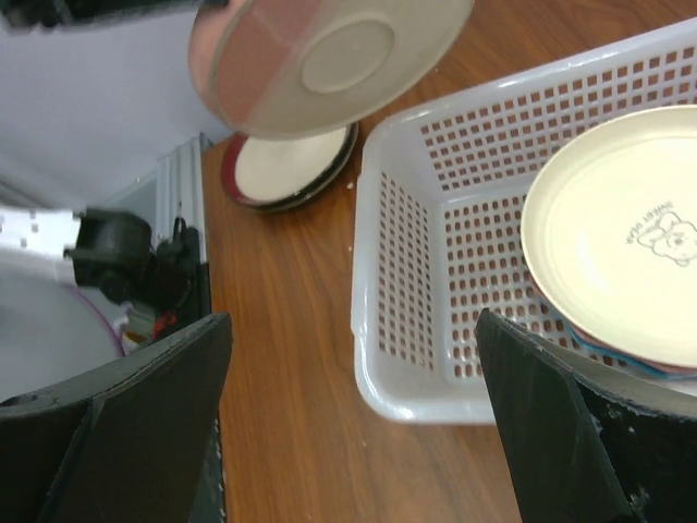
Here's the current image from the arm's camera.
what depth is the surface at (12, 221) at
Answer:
16 in
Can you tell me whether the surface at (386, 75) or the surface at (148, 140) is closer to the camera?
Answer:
the surface at (386, 75)
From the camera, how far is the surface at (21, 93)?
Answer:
23 in
